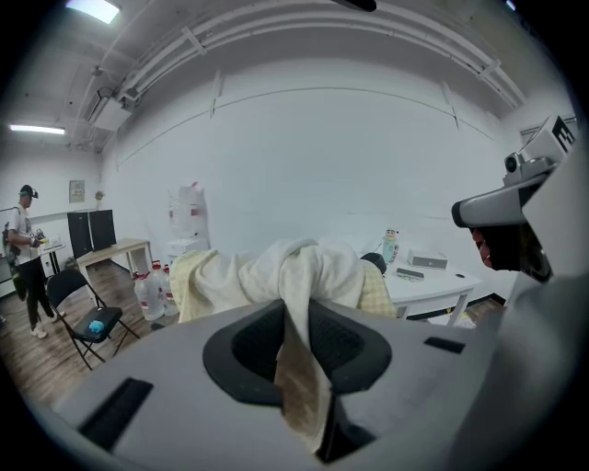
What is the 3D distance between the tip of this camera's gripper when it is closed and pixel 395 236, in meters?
0.984

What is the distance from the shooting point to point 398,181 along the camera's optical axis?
36.10 inches

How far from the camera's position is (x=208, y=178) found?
114.4 centimetres

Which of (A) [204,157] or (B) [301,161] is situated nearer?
(B) [301,161]

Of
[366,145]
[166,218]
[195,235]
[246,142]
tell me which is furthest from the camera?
[166,218]

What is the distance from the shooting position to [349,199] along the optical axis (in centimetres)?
101.0

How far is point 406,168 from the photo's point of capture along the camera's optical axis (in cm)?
88.5

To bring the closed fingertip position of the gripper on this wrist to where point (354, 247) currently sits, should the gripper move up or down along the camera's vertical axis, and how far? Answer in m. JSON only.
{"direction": "down", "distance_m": 0.066}

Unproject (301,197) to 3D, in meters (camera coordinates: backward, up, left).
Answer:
(-1.061, 0.280, -0.067)

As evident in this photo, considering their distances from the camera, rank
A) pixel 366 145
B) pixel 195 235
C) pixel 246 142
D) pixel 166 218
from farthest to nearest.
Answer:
1. pixel 166 218
2. pixel 195 235
3. pixel 246 142
4. pixel 366 145

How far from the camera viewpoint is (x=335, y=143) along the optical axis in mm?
944

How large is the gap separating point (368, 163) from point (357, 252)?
71.5 cm

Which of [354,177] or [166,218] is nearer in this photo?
[354,177]

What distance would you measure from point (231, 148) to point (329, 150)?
2.744 ft

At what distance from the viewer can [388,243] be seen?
0.830 m

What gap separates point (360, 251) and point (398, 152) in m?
0.886

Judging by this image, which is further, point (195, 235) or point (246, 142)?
point (195, 235)

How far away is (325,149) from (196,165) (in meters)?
1.220

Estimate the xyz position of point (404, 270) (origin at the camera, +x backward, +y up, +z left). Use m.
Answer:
(-0.664, -0.219, -0.645)

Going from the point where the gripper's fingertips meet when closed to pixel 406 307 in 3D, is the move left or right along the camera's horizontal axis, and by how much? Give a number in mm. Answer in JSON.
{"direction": "right", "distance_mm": 541}

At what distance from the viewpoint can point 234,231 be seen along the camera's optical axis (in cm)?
119.7

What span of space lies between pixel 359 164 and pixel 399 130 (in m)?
0.517

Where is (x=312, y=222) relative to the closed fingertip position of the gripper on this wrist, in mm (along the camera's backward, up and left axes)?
(-973, 140, -146)

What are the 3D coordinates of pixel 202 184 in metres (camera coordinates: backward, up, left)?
(-1.165, 0.471, 0.876)

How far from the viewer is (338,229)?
3.488ft

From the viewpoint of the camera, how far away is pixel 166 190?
125.2 centimetres

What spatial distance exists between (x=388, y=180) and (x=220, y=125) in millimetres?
1570
